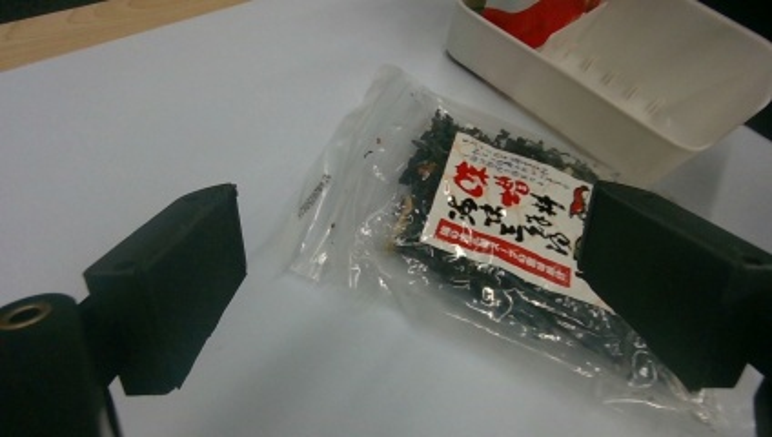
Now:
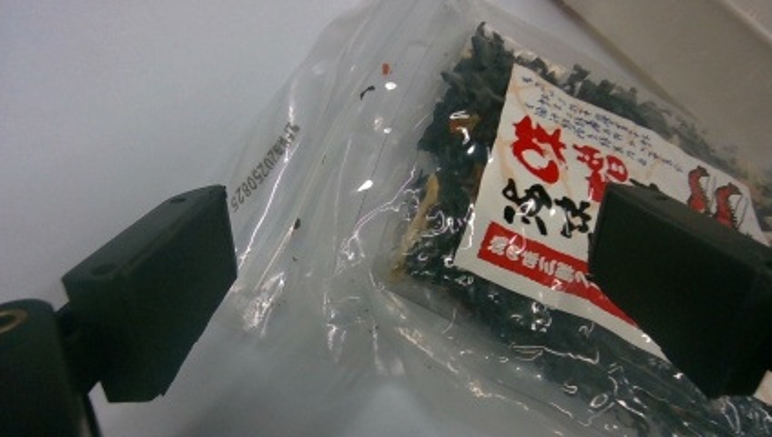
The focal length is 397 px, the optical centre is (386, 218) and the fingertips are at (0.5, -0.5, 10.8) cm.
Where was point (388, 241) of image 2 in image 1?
[383, 230]
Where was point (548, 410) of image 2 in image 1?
[477, 317]
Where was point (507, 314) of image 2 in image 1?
[451, 266]
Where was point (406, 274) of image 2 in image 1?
[394, 247]
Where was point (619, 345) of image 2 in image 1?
[518, 280]
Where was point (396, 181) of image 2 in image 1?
[385, 199]
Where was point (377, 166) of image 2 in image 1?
[375, 192]
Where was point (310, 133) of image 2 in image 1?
[337, 179]
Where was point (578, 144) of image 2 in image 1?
[497, 175]
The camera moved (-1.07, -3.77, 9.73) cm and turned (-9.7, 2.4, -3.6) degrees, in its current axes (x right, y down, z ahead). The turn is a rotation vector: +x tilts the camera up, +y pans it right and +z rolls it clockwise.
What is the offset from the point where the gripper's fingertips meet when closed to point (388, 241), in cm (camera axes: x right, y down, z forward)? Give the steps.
Match in image 1: (383, 230)
Lens distortion: small
Without the rotation = (383, 230) rotated by (9.7, -2.4, 3.6) degrees = (368, 162)
Shift in y = 162 - 241 = -79 px
Pixels from centre = 162 - 218 = -56 px
Depth = (focal length * move down - pixels from centre * move ahead) / shift = (397 * (-3.77) - (-56) * 9.73) / (-79) = (-1496.69 - (-544.88)) / (-79) = -951.81 / (-79) = 12.0 cm
Right of the camera = (x - centre x) * depth / focal length = (388 - 386) * 12.0 / 397 = 0.1 cm
Down from the camera = (y - centre y) * depth / focal length = (241 - 218) * 12.0 / 397 = 0.7 cm
From the fingertips = (right, down, depth) - fingertips = (0.1, 0.7, 12.0) - (0.5, -0.5, 10.8) = (-0.4, 1.2, 1.2) cm
If I closed now, would that point be between the fingertips? maybe
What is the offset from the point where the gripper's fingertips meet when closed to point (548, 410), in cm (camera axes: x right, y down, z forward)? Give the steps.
Match in image 1: (477, 317)
Lens distortion: small
Without the rotation = (477, 317) rotated by (9.7, -2.4, 3.6) degrees = (453, 252)
Shift in y = 252 - 410 = -158 px
Pixels from centre = 252 - 218 = 34 px
Depth = (focal length * move down - pixels from centre * move ahead) / shift = (397 * (-3.77) - 34 * 9.73) / (-158) = (-1496.69 - 330.82) / (-158) = -1827.51 / (-158) = 11.6 cm
Right of the camera = (x - centre x) * depth / focal length = (548 - 386) * 11.6 / 397 = 4.7 cm
Down from the camera = (y - centre y) * depth / focal length = (410 - 218) * 11.6 / 397 = 5.6 cm
From the fingertips = (right, down, depth) - fingertips = (4.7, 5.6, 11.6) - (0.5, -0.5, 10.8) = (4.2, 6.1, 0.8) cm
If I closed now, would that point be between the fingertips? no
